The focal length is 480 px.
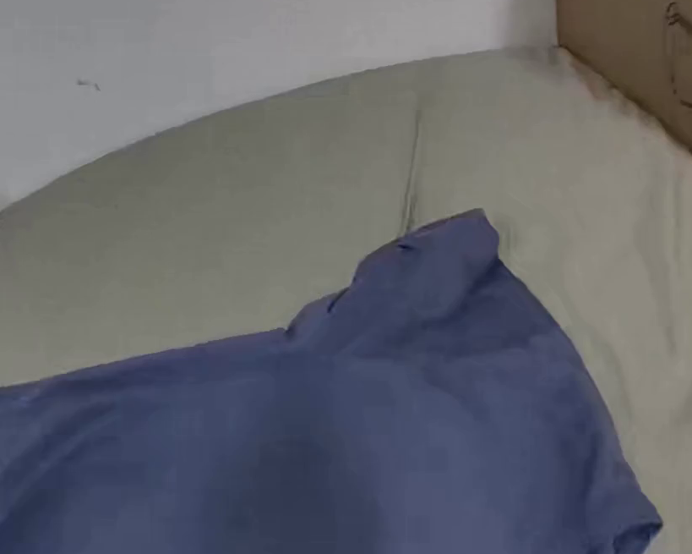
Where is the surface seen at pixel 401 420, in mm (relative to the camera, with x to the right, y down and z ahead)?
(36, 91, 296)

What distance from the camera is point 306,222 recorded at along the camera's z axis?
20.27 inches

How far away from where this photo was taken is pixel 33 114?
0.893 meters

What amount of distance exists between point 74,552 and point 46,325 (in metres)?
0.330

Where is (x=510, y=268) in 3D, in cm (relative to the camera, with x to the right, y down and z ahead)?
(13.8, -1.1, 39.2)

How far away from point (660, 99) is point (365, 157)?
0.416m

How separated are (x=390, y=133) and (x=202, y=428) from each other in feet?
1.535

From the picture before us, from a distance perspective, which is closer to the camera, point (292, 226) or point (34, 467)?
point (34, 467)

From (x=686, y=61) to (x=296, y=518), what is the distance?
64.6cm

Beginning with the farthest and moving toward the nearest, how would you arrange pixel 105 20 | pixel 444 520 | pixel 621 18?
1. pixel 105 20
2. pixel 621 18
3. pixel 444 520

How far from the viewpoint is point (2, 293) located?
0.632 meters

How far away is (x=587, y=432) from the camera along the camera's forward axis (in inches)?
10.26

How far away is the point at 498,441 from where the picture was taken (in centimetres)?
27.1

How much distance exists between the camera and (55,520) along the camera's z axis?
11.61 inches

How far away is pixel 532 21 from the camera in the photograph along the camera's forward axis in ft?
2.762

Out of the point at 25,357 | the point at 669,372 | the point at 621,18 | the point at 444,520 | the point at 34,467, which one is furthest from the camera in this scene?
the point at 621,18

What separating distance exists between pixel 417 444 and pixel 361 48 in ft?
2.666

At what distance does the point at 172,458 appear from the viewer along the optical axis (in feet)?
1.040

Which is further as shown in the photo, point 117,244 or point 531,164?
point 117,244

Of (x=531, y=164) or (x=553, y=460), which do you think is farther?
(x=531, y=164)

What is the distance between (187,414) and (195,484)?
0.065m

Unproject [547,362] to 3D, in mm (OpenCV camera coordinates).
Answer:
(137, 54, 304)

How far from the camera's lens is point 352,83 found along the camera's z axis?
85.4 centimetres
